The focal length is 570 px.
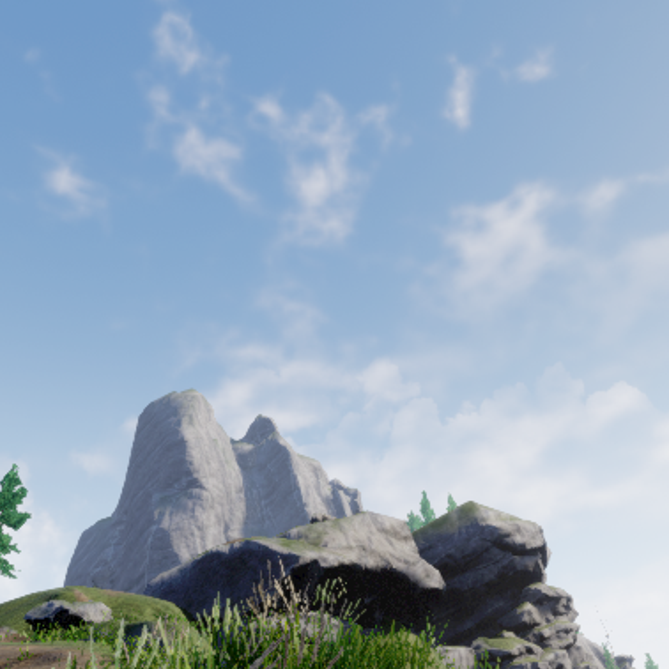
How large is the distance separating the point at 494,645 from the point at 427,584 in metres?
8.45

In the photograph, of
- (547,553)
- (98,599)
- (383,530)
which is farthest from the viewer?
(547,553)

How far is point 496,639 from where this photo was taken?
57402 mm

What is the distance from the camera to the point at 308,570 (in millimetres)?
50439

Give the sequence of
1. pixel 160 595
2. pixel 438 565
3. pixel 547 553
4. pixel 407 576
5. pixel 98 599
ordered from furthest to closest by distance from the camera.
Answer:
pixel 547 553, pixel 438 565, pixel 407 576, pixel 160 595, pixel 98 599

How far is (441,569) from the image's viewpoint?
64.3 metres

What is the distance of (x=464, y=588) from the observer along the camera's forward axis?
64.2 metres

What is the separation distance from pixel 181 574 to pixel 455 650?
25.7 meters

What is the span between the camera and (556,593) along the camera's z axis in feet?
219

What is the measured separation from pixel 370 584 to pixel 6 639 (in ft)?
97.9

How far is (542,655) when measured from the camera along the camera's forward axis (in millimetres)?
58706

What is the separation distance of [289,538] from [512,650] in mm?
23888

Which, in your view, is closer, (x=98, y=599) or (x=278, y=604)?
(x=98, y=599)

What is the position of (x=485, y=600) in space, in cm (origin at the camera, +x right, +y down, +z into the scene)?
(1746, 3021, 6408)

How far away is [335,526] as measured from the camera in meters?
58.0

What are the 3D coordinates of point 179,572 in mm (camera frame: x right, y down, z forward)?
(-12892, 21400, 53843)

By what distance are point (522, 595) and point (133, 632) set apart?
4858cm

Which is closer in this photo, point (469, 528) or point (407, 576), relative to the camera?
point (407, 576)

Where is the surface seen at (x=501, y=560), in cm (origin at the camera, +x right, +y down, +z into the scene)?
(1940, 2602, 6416)

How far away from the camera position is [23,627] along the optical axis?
39122 millimetres

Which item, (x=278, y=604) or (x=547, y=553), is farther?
(x=547, y=553)

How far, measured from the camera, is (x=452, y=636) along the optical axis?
63.2 meters

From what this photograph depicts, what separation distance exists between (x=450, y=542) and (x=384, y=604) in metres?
11.7
